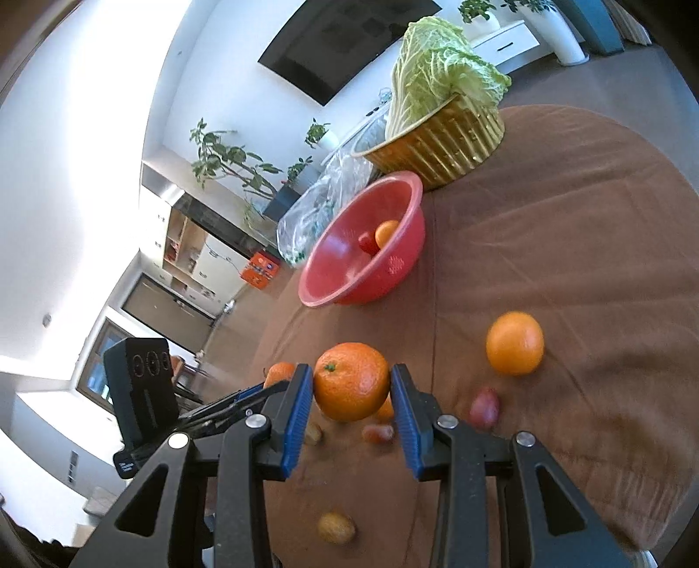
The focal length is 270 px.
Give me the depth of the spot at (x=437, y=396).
6.8 in
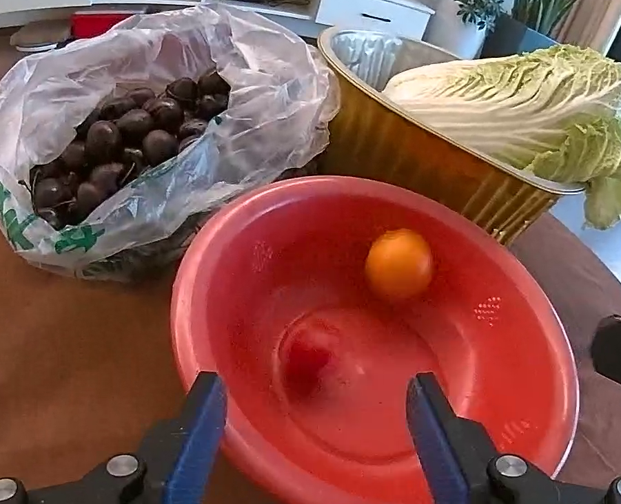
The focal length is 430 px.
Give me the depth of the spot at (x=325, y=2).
64.9 in
